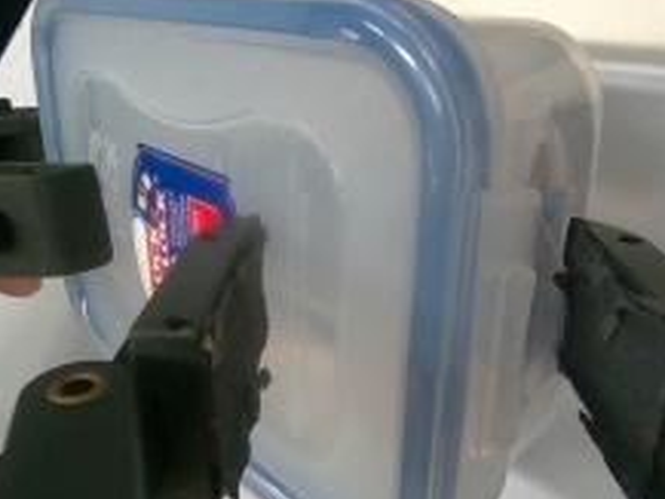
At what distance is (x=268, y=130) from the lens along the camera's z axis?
95mm

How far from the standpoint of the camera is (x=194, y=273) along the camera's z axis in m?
0.084

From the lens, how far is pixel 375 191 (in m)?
0.082

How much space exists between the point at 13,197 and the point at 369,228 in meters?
0.081

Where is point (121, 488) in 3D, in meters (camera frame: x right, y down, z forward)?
(-0.017, 0.020, 0.055)

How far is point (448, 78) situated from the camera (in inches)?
2.83

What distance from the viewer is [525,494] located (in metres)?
0.162

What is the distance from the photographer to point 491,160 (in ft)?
0.243

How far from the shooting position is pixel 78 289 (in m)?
0.189

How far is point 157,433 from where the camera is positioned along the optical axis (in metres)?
0.072

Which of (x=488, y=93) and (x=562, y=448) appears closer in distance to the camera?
(x=488, y=93)

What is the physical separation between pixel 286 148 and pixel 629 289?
49 mm

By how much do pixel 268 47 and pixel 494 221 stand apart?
0.128 feet

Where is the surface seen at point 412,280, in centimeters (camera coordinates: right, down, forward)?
(1.0, 0.4, 8.1)

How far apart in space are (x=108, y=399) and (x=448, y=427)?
43mm

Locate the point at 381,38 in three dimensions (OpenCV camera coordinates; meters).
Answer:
(0.006, -0.024, 0.075)

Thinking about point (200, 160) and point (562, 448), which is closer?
point (200, 160)

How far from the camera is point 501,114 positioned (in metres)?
0.075

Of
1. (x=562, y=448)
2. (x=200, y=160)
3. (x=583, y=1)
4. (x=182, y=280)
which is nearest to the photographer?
(x=182, y=280)

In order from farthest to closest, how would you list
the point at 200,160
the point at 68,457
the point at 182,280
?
1. the point at 200,160
2. the point at 182,280
3. the point at 68,457

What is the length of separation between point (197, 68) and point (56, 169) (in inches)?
1.69

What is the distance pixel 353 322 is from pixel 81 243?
7.1 centimetres

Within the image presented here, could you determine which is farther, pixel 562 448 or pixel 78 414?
pixel 562 448
